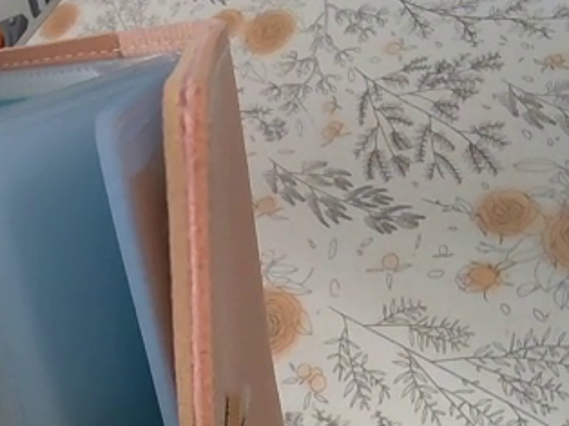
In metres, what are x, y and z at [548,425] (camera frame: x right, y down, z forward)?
(0.120, 0.097, 0.335)

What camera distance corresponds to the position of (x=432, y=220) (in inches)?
15.92

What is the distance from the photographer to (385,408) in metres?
0.363

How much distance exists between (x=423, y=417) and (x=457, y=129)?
167 millimetres

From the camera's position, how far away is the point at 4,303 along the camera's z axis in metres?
0.093

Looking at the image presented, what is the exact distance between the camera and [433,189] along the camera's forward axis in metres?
0.413

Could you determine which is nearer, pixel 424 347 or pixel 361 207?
pixel 424 347

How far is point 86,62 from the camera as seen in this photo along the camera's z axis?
0.123 metres

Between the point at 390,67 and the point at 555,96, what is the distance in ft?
0.331

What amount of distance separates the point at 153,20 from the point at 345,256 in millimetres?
279

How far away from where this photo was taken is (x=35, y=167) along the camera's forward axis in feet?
0.305

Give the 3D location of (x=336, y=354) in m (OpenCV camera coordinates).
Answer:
(0.027, 0.076, 0.387)

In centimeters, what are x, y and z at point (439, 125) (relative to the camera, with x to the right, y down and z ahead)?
(8.9, -5.0, 43.1)

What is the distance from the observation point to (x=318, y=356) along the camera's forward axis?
389 millimetres

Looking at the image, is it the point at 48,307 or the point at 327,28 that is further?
the point at 327,28

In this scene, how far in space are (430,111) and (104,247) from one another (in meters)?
0.364

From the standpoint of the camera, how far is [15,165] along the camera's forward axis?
0.301ft

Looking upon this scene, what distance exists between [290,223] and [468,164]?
0.107m

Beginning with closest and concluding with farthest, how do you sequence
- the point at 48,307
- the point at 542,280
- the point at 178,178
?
the point at 178,178 < the point at 48,307 < the point at 542,280

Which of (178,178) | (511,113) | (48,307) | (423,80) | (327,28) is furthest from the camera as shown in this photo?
(327,28)

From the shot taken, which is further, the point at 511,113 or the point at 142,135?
the point at 511,113

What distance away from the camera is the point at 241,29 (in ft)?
1.741
